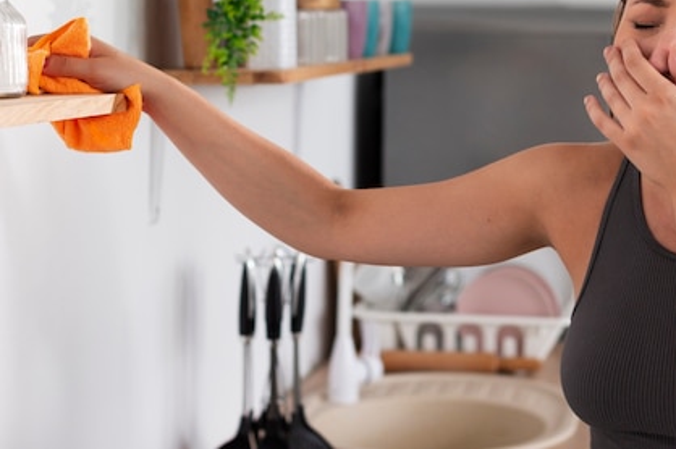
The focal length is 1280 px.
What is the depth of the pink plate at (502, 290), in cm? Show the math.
Endpoints: (456, 302), (560, 307)
Physical span ≈ 21.2 cm
Span in pixels = sqrt((560 - 456)^2 + (307 - 302)^2) = 104 px
Depth = focal length * physical span / span in pixels = 1280 * 21.2 / 104 = 260.9 cm
